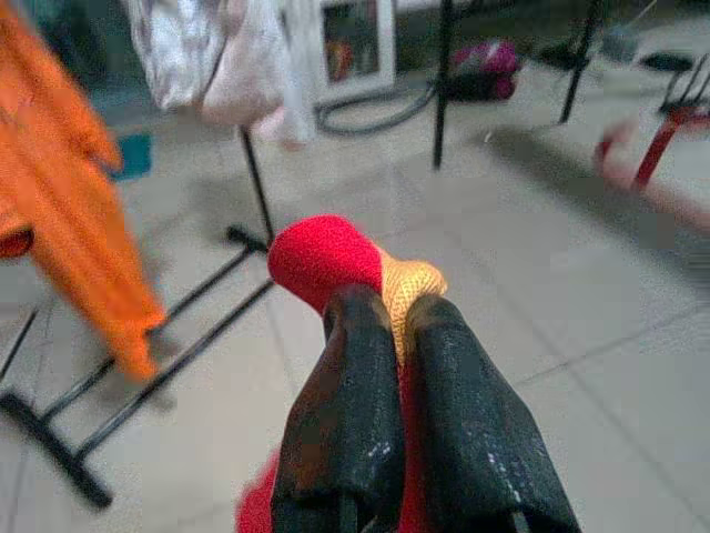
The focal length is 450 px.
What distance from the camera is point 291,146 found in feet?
2.84

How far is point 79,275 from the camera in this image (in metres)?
0.66

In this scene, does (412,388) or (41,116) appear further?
(41,116)

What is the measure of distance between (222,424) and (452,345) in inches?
34.85

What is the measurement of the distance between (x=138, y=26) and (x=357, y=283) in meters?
0.88

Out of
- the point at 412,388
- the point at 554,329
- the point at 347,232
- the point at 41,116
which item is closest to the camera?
the point at 412,388

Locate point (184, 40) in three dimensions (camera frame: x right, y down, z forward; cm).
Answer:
(-29.0, -38.3, 75.3)

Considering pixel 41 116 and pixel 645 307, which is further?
pixel 645 307

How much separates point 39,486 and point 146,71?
773 millimetres

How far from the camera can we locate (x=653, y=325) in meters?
0.94

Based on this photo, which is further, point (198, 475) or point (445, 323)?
point (198, 475)

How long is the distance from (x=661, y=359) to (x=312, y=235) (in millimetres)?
1018

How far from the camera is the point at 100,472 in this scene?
81.8 cm

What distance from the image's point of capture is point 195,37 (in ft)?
2.46

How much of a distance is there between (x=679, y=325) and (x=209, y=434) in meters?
0.98

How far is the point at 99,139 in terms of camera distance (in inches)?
30.49

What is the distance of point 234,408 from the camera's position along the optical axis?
0.88m

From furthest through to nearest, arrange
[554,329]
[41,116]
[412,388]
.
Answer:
[554,329], [41,116], [412,388]

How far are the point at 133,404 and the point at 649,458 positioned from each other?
3.158 feet

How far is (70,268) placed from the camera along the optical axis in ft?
2.13

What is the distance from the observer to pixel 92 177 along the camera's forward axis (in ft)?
2.52

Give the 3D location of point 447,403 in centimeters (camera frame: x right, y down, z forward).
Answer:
(1.3, 1.9, 6.3)

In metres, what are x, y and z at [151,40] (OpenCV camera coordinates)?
(-0.354, -0.392, 0.770)
